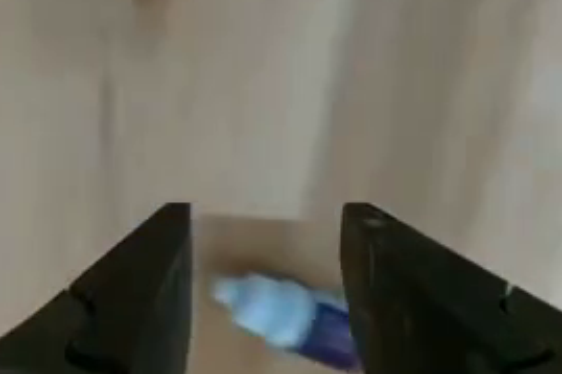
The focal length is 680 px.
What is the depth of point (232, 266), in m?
0.199
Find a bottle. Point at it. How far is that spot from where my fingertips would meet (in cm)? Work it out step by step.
Where the fingertips would meet: pixel (275, 229), depth ≈ 10.9 cm
Bottle: pixel (293, 316), depth ≈ 19.3 cm
Ahead = object depth − fingertip depth = 19.3 − 10.9 = 8.4 cm
Right of the fingertips ≈ 1.3 cm
Down from the fingertips ≈ 3.9 cm
Distance = √(ahead² + right² + down²) = √(8.4² + 1.3² + 3.9²) = 9.4 cm
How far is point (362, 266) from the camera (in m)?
0.092
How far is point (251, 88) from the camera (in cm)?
17.9
